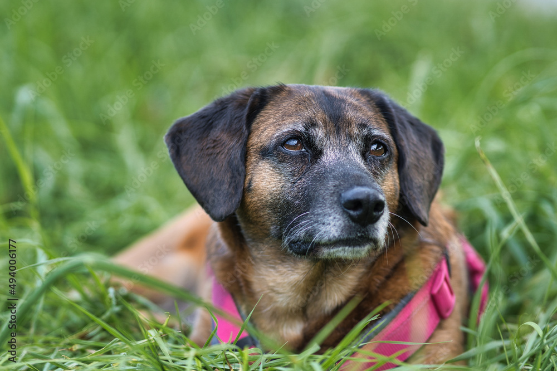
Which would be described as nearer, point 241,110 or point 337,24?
point 241,110

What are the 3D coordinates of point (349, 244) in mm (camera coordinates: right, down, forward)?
(346, 286, 2359)

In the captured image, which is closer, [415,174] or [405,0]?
[415,174]

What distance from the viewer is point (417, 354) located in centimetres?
252

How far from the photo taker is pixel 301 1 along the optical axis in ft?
25.2

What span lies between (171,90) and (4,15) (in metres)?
2.49

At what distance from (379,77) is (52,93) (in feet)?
13.4

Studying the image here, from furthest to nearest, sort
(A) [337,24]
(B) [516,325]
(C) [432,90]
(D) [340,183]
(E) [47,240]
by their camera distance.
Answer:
(A) [337,24]
(C) [432,90]
(E) [47,240]
(B) [516,325]
(D) [340,183]

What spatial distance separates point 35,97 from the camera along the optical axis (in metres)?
4.89

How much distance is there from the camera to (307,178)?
8.23 ft

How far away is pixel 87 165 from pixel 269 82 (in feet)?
8.10

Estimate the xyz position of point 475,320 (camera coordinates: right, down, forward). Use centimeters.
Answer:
(109, 75, 269)

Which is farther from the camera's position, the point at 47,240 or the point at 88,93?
the point at 88,93

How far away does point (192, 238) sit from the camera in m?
4.40

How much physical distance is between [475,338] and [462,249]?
0.70 m

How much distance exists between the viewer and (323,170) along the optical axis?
8.23 feet

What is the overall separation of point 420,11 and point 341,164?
17.9ft

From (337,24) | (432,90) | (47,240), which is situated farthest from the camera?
(337,24)

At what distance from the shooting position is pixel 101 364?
6.79 ft

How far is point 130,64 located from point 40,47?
43.4 inches

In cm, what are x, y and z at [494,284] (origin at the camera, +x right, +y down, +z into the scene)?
(145, 67, 326)

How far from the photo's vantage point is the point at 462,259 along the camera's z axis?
3.17 m

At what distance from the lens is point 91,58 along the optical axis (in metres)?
6.33
